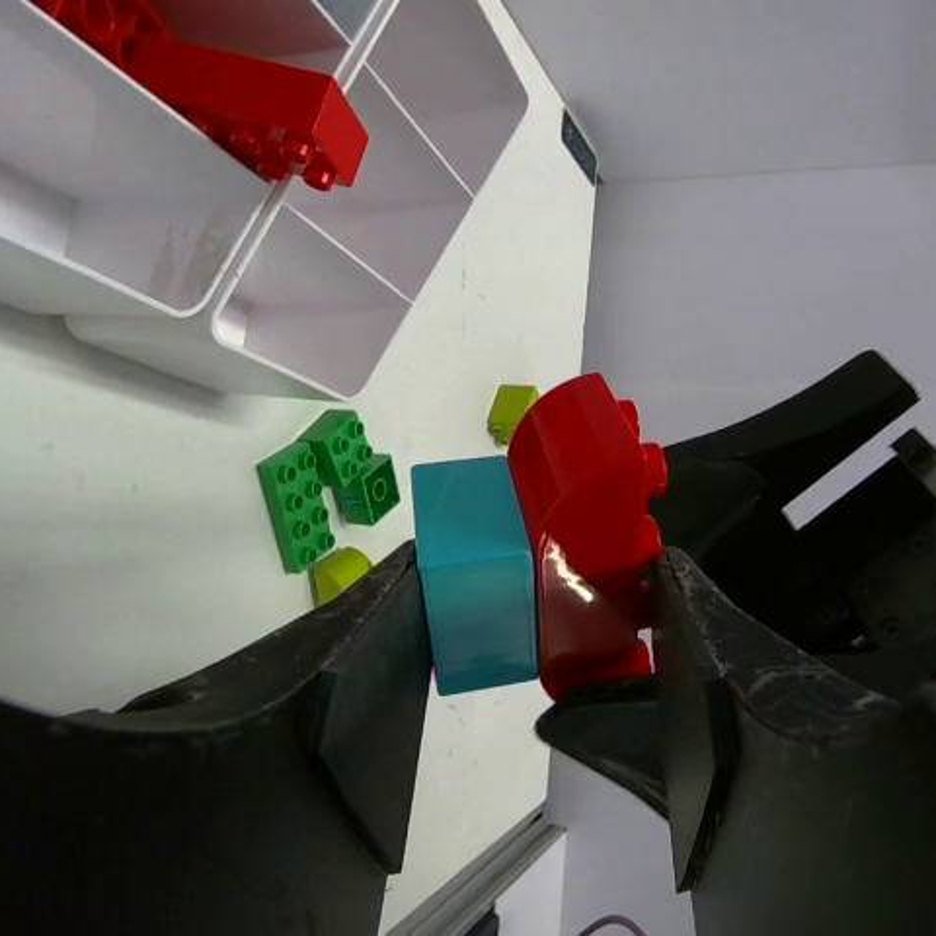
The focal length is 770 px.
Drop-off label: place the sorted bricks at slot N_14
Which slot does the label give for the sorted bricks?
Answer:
Slot N_14
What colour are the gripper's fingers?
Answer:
The gripper's fingers are black.
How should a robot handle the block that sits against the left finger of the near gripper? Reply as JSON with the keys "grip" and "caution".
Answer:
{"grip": "hold it by its flat, smooth sides with steady, moderate pressure", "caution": "keep the fingers level so it does not slip or twist"}
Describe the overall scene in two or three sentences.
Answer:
A black gripper reaches over a white table where toy building bricks are scattered. Bricks are between its fingers, and another black gripper-like device is on the right. White divided containers stand at the upper left, with some bricks inside.
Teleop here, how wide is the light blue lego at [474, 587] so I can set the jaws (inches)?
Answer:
Around 0.7 in, I'd say.
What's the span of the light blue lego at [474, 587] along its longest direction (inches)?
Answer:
I'd guess 1.6 in.
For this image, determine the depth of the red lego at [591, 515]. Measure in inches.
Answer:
It's about 5.0 in away.
